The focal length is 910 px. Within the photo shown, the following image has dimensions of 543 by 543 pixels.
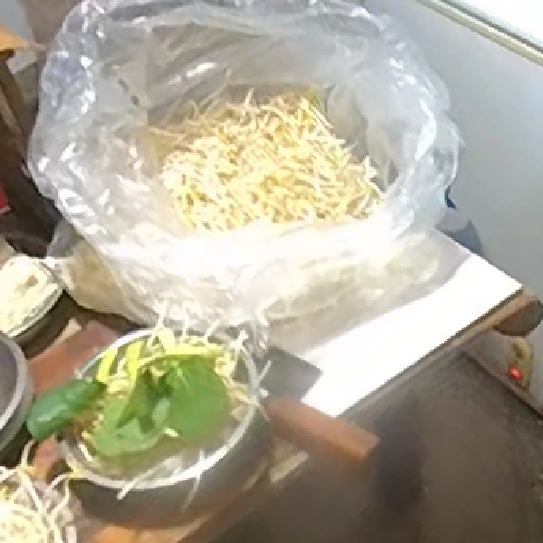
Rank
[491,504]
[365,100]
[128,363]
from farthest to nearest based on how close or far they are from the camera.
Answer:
[491,504], [365,100], [128,363]

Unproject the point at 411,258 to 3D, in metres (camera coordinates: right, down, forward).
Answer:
(0.164, -0.016, 1.062)

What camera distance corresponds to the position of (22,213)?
1.128 meters

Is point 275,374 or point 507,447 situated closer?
point 275,374

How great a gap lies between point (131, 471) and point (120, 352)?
140 millimetres

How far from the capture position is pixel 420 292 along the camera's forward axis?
39.53 inches

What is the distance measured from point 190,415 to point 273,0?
1.715 ft

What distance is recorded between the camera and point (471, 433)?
1.687 metres

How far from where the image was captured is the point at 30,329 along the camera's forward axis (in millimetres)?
1017

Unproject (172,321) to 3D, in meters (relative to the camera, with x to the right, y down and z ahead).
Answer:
(-0.097, 0.049, 0.914)

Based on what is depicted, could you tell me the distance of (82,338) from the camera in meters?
1.027

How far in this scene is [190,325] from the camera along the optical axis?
910mm

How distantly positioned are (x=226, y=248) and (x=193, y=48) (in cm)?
33.0

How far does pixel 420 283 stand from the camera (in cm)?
100.2

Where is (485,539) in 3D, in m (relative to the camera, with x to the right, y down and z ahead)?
(0.371, 0.465, 1.555)

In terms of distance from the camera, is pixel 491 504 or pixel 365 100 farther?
pixel 491 504

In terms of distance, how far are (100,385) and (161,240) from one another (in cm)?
16.1

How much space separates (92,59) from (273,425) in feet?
1.362

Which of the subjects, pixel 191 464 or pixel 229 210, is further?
pixel 229 210

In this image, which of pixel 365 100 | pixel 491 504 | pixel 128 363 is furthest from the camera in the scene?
pixel 491 504

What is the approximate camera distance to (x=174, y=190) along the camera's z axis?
3.540ft

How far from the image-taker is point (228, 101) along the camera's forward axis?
1.236 meters

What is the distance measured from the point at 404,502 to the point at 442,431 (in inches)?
19.97
